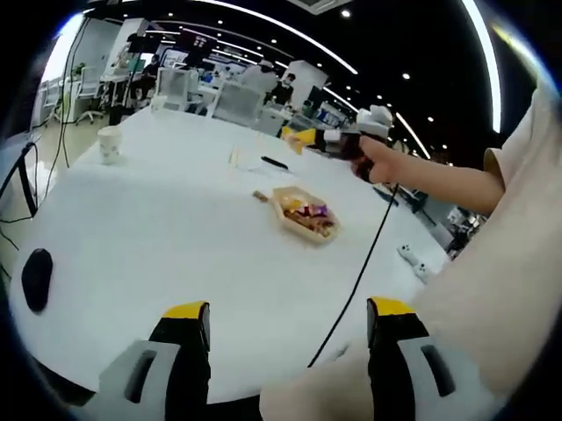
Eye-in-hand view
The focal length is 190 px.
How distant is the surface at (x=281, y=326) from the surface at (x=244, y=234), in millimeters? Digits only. 193
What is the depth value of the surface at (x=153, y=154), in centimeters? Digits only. 41.8
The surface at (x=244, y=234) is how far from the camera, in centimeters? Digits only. 36.8
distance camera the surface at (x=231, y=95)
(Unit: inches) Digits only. 56.4
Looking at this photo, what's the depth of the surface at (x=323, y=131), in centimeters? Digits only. 33.4
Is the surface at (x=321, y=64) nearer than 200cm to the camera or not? no
